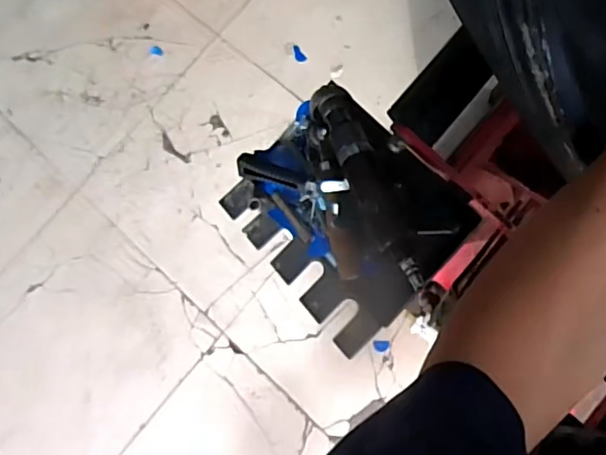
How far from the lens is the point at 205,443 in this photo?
152.6 centimetres

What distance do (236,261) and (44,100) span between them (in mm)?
782

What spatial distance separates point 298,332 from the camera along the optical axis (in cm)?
148.6

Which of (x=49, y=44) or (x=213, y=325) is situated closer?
(x=213, y=325)

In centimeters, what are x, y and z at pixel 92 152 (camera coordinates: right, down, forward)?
(-61.3, -23.4, 167.8)

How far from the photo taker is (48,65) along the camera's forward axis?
5.689ft

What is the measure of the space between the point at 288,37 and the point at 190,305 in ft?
2.580

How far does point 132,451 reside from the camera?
1551 millimetres

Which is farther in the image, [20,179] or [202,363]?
[20,179]

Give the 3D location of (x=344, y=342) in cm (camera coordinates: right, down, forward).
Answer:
(4.6, 11.5, 58.0)

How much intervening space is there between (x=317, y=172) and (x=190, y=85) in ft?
3.656

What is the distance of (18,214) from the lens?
5.395 ft

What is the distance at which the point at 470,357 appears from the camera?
0.988ft

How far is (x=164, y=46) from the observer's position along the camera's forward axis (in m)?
1.615

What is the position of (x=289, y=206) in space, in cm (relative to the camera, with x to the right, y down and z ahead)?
(-1.3, -2.6, 62.0)

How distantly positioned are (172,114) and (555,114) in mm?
1423

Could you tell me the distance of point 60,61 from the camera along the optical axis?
173.2 centimetres

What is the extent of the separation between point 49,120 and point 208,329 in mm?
807

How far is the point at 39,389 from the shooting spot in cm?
161.4

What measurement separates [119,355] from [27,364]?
245 millimetres

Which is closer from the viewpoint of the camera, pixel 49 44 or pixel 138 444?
pixel 138 444
